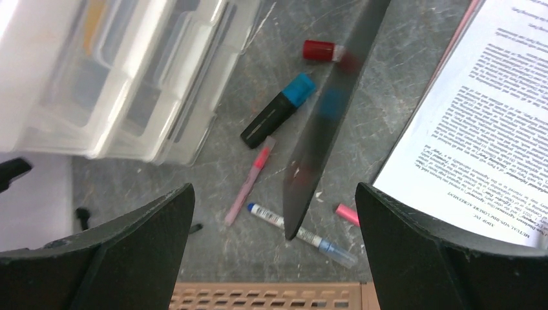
Which of the image's two halves, left or right, should you print if you want the book out of the print?
Left.
Would rotating the camera to the right push the book further from the centre of view?
No.
